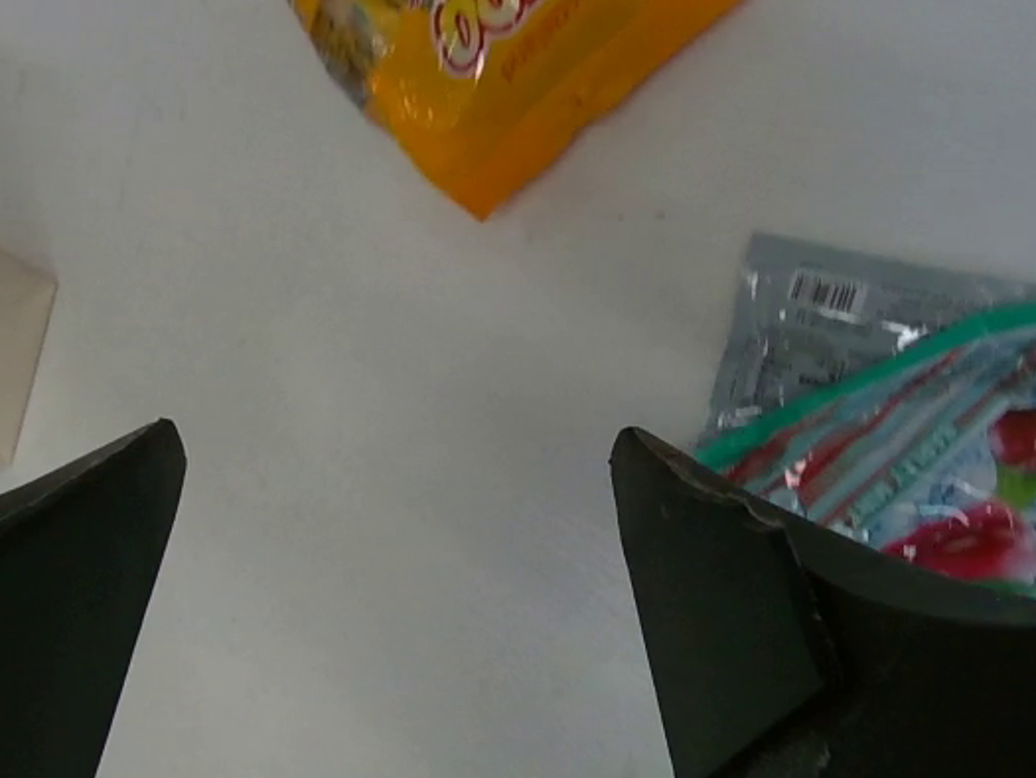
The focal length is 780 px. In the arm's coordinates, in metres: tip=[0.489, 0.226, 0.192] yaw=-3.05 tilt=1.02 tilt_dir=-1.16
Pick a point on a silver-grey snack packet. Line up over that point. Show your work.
Silver-grey snack packet: pixel (825, 312)
Spot straight below the gripper: (612, 425)
Error right in the picture ≈ 0.074 m
Error up in the picture ≈ 0.039 m
Picture right, in the arm's axes = (cos(yaw), sin(yaw)) = (cos(-3.05), sin(-3.05)) = (-0.996, -0.091)
Picture up, in the arm's axes = (-sin(yaw), cos(yaw)) = (0.091, -0.996)
Move = error right * picture right + error up * picture up = 0.074 * (-0.996, -0.091) + 0.039 * (0.091, -0.996) = (-0.070, -0.046) m
Target = tip + move = (0.489, 0.226) + (-0.070, -0.046) = (0.419, 0.180) m
Length of the move = sqrt((-0.070)^2 + (-0.046)^2) = 0.084 m
Already lined up (within 0.02 m)? 0.084 >= 0.02, so no
